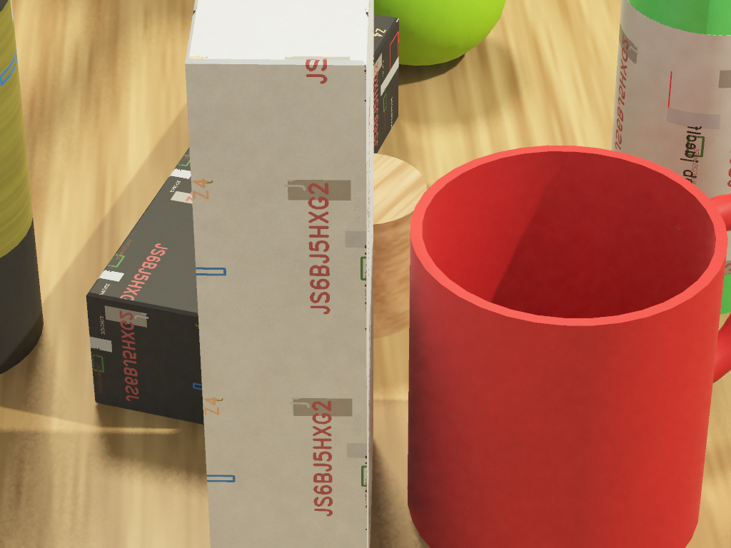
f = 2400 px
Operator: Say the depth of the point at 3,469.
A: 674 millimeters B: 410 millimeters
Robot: A
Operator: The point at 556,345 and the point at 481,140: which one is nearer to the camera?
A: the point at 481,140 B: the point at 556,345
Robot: B
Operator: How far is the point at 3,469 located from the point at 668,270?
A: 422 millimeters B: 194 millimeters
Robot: B
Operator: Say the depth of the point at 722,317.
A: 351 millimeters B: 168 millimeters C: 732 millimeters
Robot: C
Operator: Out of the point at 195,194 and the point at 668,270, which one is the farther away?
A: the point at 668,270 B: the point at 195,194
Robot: A
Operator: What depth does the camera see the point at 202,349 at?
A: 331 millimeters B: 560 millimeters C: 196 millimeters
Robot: B
